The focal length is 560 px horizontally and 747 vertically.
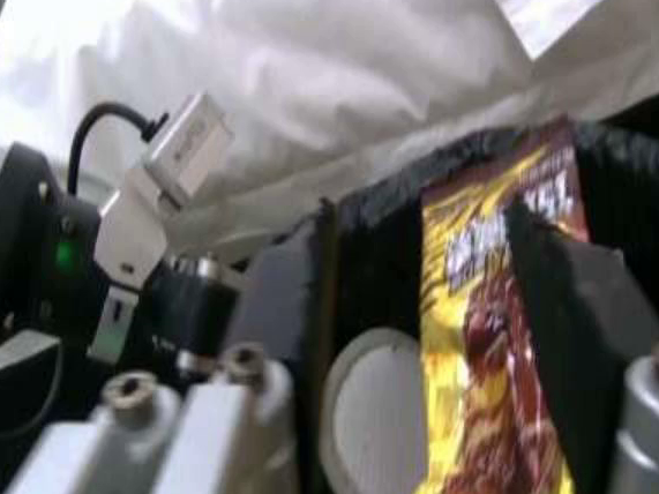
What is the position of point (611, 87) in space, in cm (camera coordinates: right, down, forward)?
(24.1, -10.3, 46.1)

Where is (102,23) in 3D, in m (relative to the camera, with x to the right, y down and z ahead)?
(-0.165, -0.122, 0.422)

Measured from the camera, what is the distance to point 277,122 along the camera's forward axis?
17.54 inches

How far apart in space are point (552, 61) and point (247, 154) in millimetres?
253

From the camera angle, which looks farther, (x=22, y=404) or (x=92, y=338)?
(x=22, y=404)

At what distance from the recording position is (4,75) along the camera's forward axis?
424 mm

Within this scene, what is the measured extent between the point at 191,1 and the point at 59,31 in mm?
94

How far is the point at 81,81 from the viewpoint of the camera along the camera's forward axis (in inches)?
16.67

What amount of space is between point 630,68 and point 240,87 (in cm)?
32.5

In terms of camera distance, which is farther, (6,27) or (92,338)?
(6,27)

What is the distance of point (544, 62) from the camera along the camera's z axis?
444mm

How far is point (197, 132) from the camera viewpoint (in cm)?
35.3

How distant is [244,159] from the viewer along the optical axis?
449 mm

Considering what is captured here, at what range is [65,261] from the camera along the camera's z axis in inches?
11.61

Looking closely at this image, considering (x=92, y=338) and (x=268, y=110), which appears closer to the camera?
(x=92, y=338)

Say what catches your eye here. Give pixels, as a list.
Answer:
- gold-brown snack packet (502, 379)

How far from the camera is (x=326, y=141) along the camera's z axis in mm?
456

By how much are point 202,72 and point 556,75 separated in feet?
0.94
